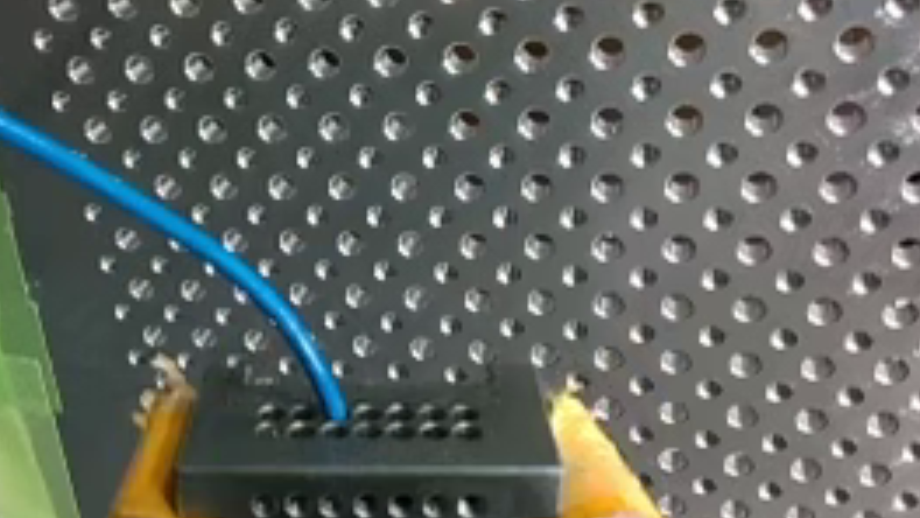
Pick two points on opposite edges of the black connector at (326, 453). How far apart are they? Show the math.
Real size ≈ 4.1 cm
Edges: (180, 453), (554, 453)
Apparent size = 554 - 180 = 374 px
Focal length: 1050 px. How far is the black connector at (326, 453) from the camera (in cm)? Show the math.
Depth = focal length · real size / apparent size = 1050 · 4.1 / 374 = 11.5 cm
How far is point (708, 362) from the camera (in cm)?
32.7
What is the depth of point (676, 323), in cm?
32.3
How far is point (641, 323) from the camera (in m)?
0.326
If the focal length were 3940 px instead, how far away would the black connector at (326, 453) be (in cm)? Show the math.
Depth = focal length · real size / apparent size = 3940 · 4.1 / 374 = 43.2 cm
